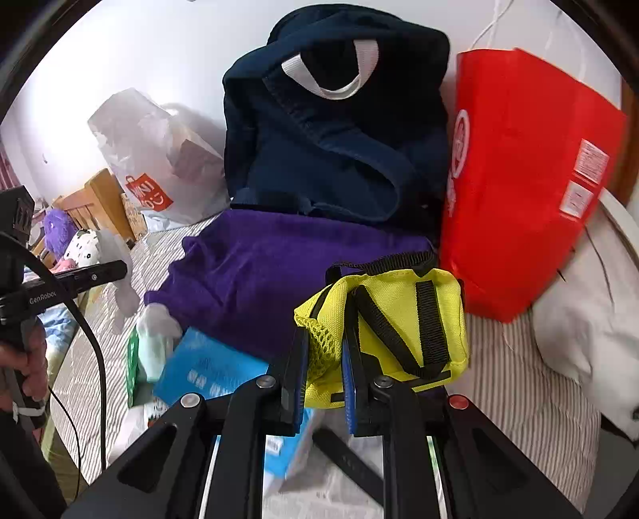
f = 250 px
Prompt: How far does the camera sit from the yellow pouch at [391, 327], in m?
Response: roughly 0.130 m

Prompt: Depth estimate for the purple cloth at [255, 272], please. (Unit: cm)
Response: roughly 33.3 cm

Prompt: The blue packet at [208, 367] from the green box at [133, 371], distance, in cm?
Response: roughly 15.8 cm

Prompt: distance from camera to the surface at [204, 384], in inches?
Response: roughly 7.1 in

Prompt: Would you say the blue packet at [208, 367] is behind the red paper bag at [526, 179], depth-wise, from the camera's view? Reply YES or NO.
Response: YES

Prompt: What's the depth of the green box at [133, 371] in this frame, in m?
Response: roughly 0.230 m

